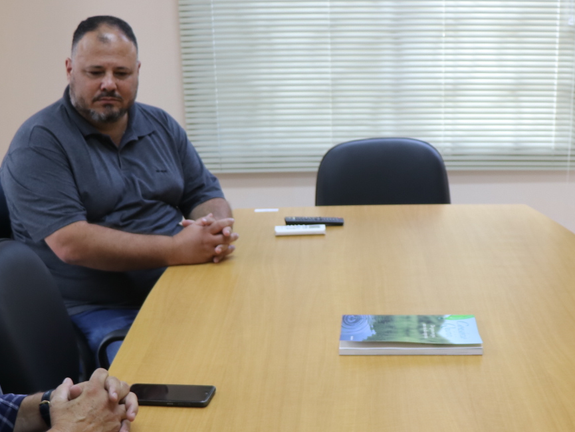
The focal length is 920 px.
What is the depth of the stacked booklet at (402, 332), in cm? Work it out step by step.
Opposite edges: (339, 334), (480, 334)
Real size parallel to the image plane ≈ 30.6 cm
Size in pixels = 480 − 339 = 141 px
Distance = focal length × real size / size in pixels = 920 × 30.6 / 141 = 199.7 cm
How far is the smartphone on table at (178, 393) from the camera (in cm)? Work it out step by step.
Opposite edges: (130, 389), (214, 392)
Real size parallel to the image plane ≈ 15.9 cm
Size in pixels = √((214 − 130)² + (392 − 389)²) = 84 px
Distance = focal length × real size / size in pixels = 920 × 15.9 / 84 = 174.1 cm
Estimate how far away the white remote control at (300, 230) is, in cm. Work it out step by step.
Opposite edges: (274, 230), (325, 229)
Real size parallel to the image plane ≈ 17.1 cm
Size in pixels = √((325 − 274)² + (230 − 229)²) = 51 px
Distance = focal length × real size / size in pixels = 920 × 17.1 / 51 = 308.5 cm
